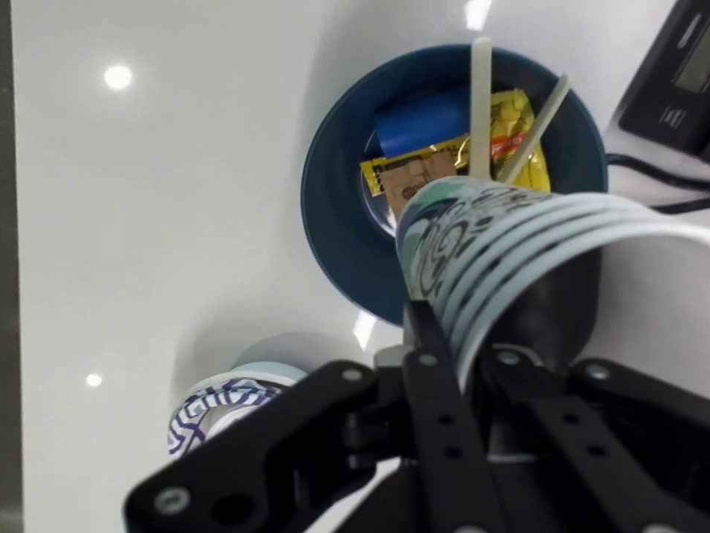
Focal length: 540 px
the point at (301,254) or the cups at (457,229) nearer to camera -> The cups at (457,229) is nearer the lens.
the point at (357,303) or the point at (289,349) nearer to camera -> The point at (357,303) is nearer the lens.
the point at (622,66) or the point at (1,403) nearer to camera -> The point at (622,66) is nearer the lens.
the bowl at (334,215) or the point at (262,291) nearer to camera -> The bowl at (334,215) is nearer the lens.
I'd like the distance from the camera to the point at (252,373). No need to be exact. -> Its depth is about 403 millimetres.
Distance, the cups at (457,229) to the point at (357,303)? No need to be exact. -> My estimate is 169 millimetres.
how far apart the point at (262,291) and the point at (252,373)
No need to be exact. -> Close to 67 millimetres.
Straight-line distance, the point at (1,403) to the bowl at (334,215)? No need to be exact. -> approx 1828 millimetres
